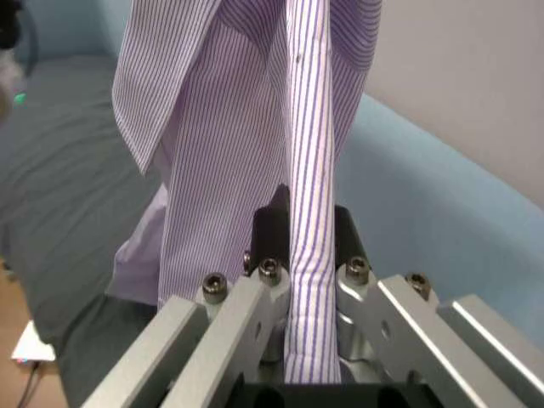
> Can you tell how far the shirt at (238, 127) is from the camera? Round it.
about 0.18 m
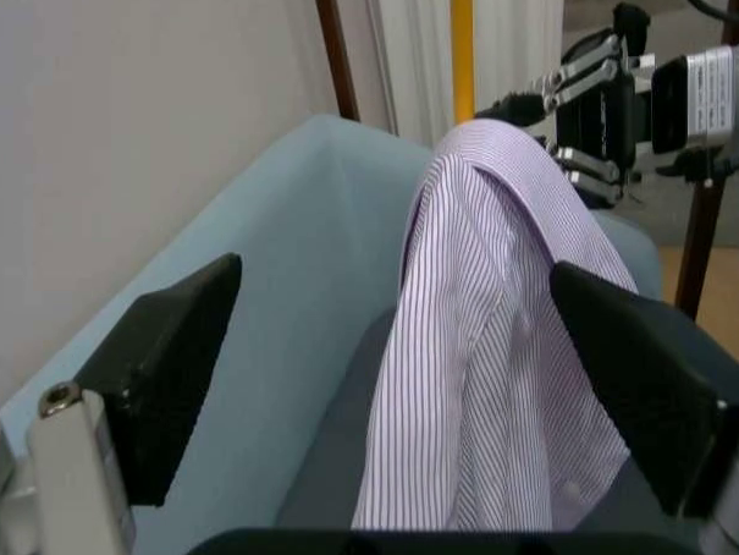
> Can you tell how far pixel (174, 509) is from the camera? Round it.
about 0.55 m
